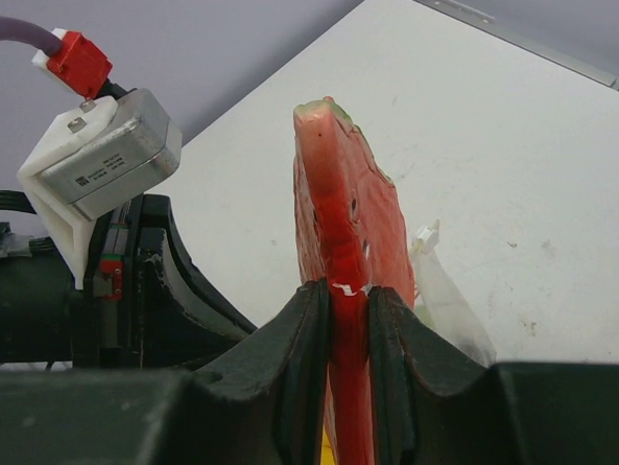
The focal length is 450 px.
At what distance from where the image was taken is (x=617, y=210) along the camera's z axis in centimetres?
48.2

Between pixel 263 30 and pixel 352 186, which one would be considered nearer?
pixel 352 186

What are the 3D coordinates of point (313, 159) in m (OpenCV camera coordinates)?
(0.001, -0.017, 0.108)

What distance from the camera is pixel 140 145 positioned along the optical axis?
0.554 ft

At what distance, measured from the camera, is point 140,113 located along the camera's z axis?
16.9cm

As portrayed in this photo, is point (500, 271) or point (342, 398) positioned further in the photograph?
point (500, 271)

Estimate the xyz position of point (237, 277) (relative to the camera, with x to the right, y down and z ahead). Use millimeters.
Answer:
(-84, 54, 554)

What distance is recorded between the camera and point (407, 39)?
697 millimetres

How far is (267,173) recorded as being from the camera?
2.045 ft

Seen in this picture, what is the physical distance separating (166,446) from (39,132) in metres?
0.620

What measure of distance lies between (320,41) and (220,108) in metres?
0.195

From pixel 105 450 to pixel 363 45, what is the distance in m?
0.754

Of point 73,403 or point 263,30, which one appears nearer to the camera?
point 73,403

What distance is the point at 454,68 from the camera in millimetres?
647

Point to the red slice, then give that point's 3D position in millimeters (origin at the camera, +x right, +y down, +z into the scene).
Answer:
[341,196], at (8, -9, 113)

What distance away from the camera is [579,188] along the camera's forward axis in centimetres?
50.7

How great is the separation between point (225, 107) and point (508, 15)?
458 millimetres

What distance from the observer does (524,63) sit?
2.042ft
